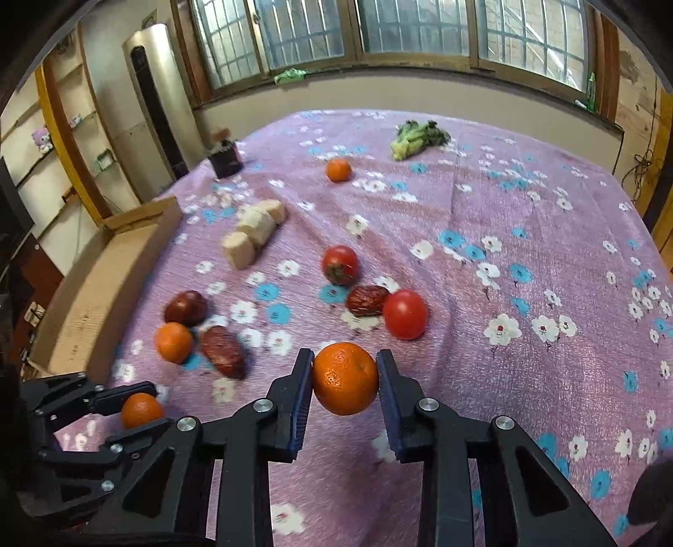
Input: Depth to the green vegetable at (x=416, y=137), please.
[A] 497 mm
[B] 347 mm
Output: B
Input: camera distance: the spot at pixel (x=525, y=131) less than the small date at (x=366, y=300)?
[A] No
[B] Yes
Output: A
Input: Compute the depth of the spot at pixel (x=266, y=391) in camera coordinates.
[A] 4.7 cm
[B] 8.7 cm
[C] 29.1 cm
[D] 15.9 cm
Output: D
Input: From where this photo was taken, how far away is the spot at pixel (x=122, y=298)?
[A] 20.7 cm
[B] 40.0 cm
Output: A
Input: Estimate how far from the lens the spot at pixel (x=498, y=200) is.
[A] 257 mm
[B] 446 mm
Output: A
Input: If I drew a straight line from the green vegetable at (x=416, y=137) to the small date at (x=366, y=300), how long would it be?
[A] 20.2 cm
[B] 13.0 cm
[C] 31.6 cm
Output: C
